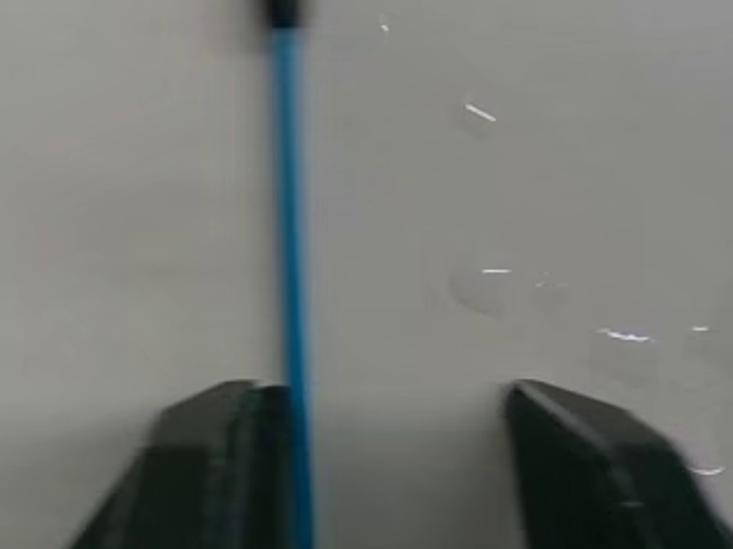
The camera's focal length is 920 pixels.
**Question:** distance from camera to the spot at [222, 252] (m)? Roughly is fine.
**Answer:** Approx. 0.10 m

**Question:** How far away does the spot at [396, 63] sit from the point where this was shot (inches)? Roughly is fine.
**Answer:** Approx. 4 in

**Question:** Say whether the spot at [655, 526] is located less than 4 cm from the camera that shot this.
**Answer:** No

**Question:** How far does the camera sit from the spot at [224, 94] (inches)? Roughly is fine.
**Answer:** Approx. 4 in

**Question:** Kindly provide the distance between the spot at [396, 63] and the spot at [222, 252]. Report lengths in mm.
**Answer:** Approx. 27 mm

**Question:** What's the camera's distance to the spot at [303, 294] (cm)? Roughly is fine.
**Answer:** Approx. 10 cm

